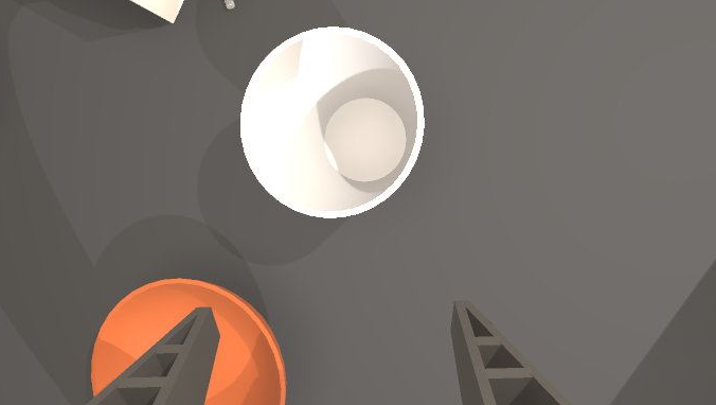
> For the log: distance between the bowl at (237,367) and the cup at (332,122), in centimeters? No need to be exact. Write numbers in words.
nineteen centimetres
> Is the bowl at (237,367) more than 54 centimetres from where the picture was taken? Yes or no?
no
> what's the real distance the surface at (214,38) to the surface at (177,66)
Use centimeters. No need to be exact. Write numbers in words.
three centimetres
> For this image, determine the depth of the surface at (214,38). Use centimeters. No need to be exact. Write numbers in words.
thirty-two centimetres
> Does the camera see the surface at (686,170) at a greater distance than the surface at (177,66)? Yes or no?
no
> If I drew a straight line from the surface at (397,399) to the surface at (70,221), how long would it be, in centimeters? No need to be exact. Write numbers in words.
twenty-eight centimetres
